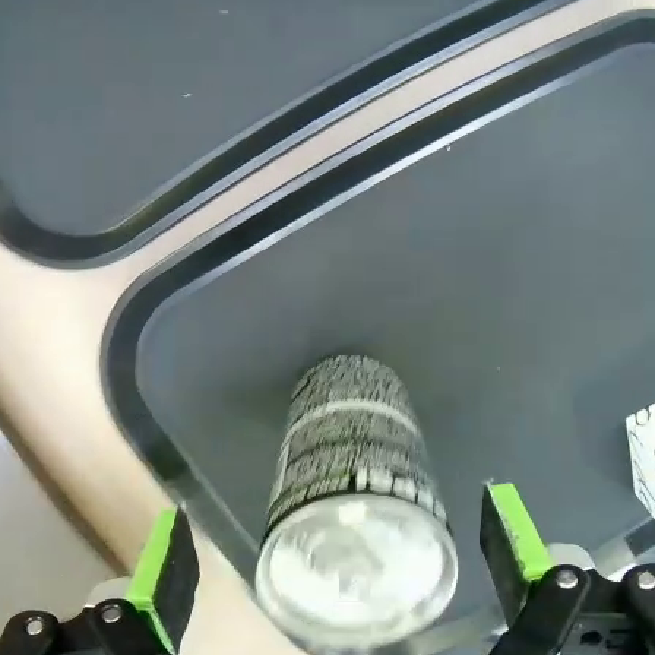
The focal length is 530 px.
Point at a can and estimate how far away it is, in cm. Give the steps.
Location: (358, 556)
Endpoints: (266, 527), (431, 481)
Size in pixels = √((431 - 266)² + (527 - 481)²) = 171 px
Actual size ≈ 4.5 cm
Depth = focal length · actual size / size in pixels = 530 · 4.5 / 171 = 13.9 cm
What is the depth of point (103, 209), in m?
0.209
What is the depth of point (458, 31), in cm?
17.4
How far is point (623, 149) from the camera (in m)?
0.186
